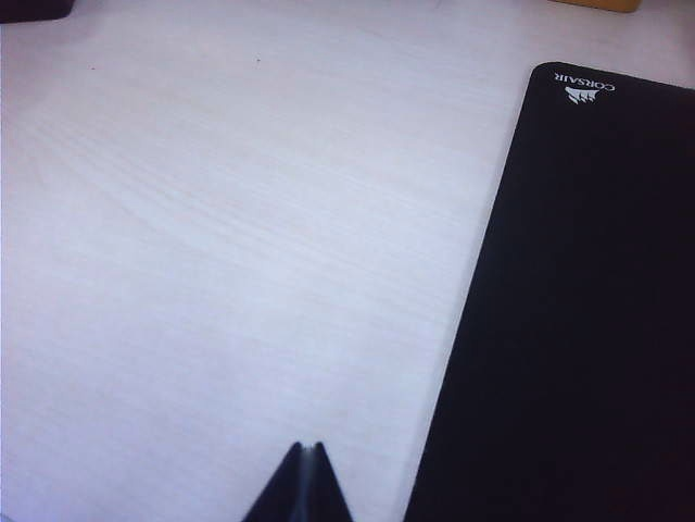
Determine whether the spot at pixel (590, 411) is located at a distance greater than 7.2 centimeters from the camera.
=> Yes.
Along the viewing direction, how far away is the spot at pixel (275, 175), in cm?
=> 22.4 centimeters.
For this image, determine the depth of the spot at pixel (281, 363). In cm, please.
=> 16.2 centimeters.
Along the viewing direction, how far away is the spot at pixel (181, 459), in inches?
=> 5.7 inches.
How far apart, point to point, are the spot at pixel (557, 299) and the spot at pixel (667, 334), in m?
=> 0.035 meters.
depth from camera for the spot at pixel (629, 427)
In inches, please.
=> 5.6 inches.
